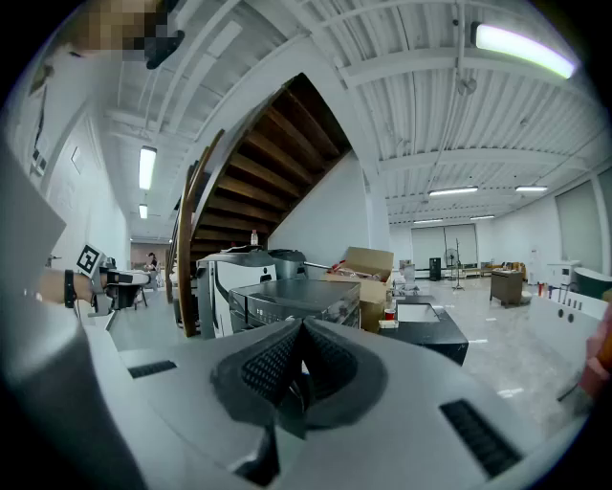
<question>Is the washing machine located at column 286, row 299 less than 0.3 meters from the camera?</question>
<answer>Nope.</answer>
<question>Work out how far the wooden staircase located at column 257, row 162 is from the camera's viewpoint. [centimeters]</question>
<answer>138.7 centimeters.</answer>
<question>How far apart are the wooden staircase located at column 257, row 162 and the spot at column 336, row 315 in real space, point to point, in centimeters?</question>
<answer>159.7 centimeters.</answer>
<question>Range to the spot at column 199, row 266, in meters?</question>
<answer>1.081 meters.</answer>
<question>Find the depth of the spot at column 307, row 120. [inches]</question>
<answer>45.3 inches.</answer>
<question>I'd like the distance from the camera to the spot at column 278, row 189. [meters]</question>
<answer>1.790 meters.</answer>
